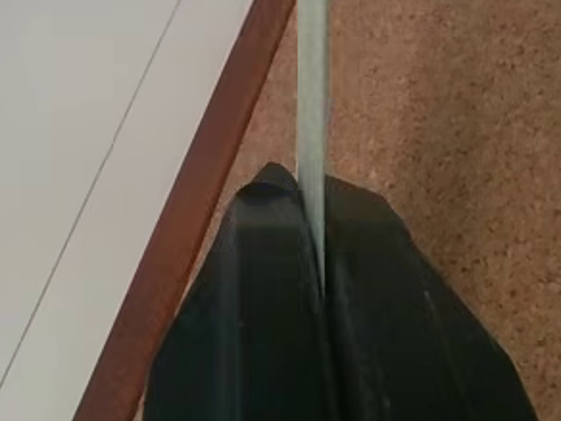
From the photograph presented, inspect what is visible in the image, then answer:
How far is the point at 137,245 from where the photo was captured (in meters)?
0.241

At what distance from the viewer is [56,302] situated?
24.6 centimetres

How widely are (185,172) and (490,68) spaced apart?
0.092m

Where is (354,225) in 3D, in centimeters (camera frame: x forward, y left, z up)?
(7.9, -0.8, -0.1)

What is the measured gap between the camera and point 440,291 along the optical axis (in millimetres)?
73

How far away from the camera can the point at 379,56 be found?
8.36 inches

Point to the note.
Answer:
(310,33)

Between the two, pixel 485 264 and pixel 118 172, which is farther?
pixel 118 172

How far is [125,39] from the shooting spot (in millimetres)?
331

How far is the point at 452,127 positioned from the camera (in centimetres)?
18.3

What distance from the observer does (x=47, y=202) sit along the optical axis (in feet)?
0.937

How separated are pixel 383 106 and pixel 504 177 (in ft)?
0.145

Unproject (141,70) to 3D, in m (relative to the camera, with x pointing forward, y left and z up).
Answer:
(0.307, 0.057, 0.058)

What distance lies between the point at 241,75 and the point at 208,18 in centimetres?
7.2

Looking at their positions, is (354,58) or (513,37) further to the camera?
(354,58)

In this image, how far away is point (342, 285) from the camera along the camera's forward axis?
72 mm

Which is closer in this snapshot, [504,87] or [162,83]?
[504,87]

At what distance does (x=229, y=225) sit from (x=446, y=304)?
0.023 m
